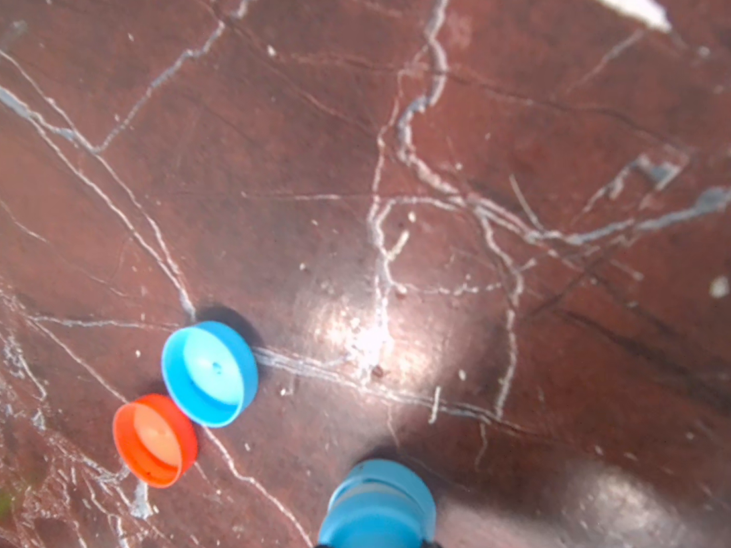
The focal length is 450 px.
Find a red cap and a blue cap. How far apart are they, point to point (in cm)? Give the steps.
Red cap: at (156, 440), depth ≈ 14.2 cm
Blue cap: at (209, 363), depth ≈ 12.5 cm
Difference in the image plane ≈ 3.4 cm
Depth difference = 14.2 - 12.5 = 1.7 cm
Total distance = √(difference in the image plane² + depth difference²) = √(3.4² + 1.7²) = 3.8 cm
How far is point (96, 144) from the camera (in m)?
0.12
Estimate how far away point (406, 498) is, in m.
0.10
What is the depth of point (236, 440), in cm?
13.2
